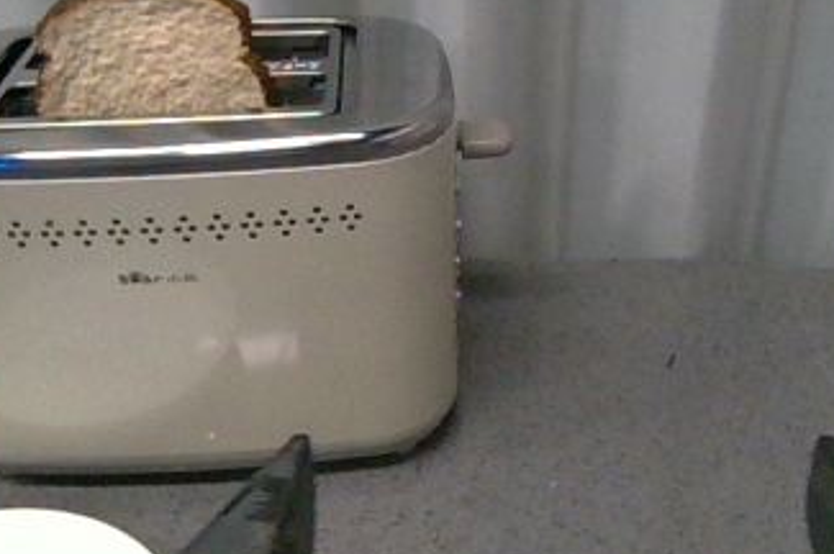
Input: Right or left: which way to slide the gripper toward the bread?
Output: Left
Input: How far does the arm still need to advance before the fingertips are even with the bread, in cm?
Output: 34.0 centimeters
